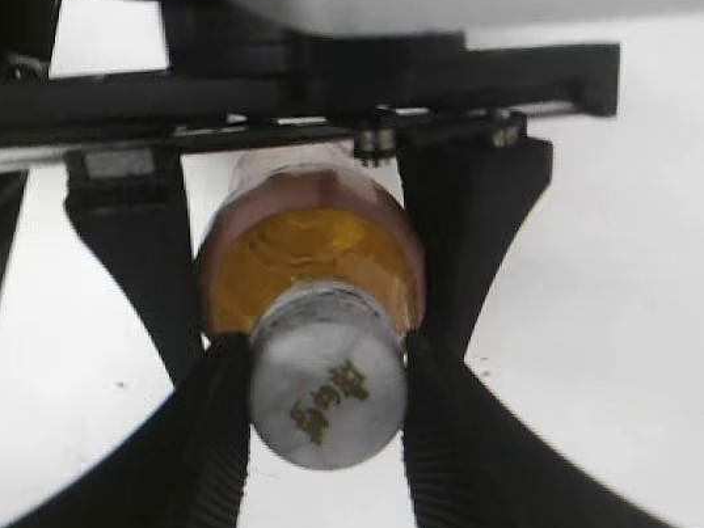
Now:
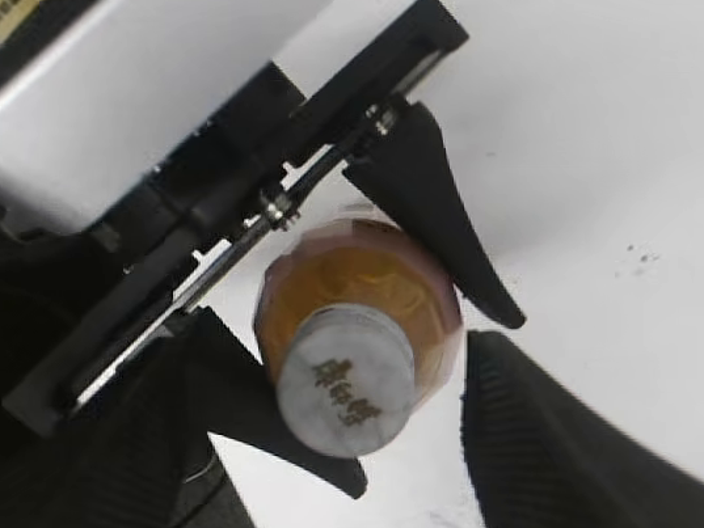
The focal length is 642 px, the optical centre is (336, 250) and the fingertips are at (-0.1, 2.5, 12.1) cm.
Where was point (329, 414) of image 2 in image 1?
[300, 419]
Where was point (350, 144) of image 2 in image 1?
[467, 133]
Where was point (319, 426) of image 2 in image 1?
[285, 425]
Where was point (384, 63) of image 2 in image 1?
[535, 82]
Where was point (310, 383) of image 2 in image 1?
[306, 382]
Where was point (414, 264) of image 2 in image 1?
[417, 272]
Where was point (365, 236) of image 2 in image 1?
[391, 218]
